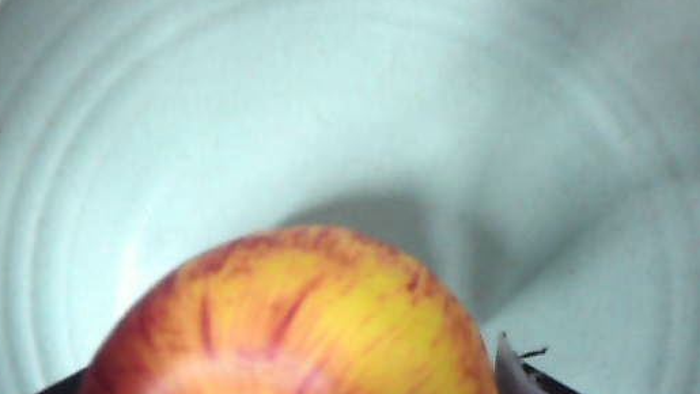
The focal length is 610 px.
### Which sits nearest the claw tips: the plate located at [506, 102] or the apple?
apple

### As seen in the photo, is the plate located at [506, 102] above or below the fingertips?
above

